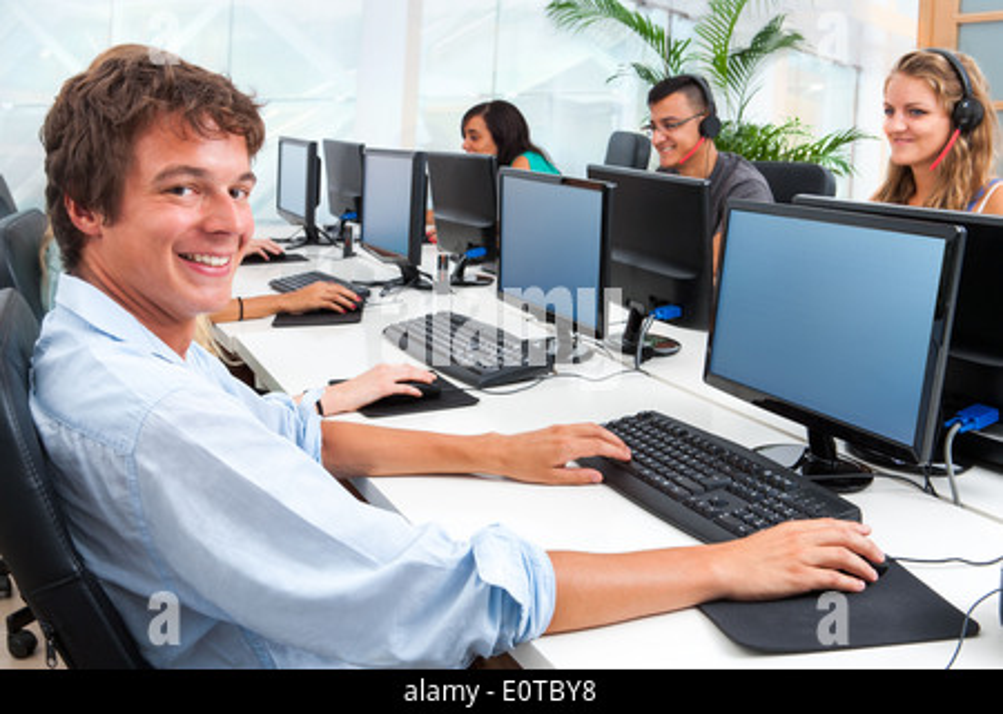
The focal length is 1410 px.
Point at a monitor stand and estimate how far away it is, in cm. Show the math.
Pixel: (821, 462)
Endpoints: (758, 447), (872, 480)
Size in the image = √((872 - 758)² + (480 - 447)²) = 119 px
Real size ≈ 17.9 cm
Depth = focal length · real size / size in the image = 1410 · 17.9 / 119 = 212.1 cm
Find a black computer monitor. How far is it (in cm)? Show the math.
Pixel: (836, 326)
Endpoints: (763, 204), (917, 460)
Size in the image = √((917 - 763)² + (460 - 204)²) = 299 px
Real size ≈ 43.1 cm
Depth = focal length · real size / size in the image = 1410 · 43.1 / 299 = 203.2 cm
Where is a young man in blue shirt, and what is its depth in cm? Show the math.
Pixel: (279, 458)
Endpoints: (52, 217), (593, 625)
Size in the image = √((593 - 52)² + (625 - 217)²) = 678 px
Real size ≈ 76.5 cm
Depth = focal length · real size / size in the image = 1410 · 76.5 / 678 = 159.1 cm
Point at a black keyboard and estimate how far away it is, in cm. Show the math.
Pixel: (709, 480)
Endpoints: (582, 460), (859, 518)
Size in the image = √((859 - 582)² + (518 - 460)²) = 283 px
Real size ≈ 39.5 cm
Depth = focal length · real size / size in the image = 1410 · 39.5 / 283 = 196.8 cm
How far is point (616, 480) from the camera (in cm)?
204.5
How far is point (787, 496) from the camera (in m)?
1.908
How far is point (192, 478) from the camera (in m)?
1.518
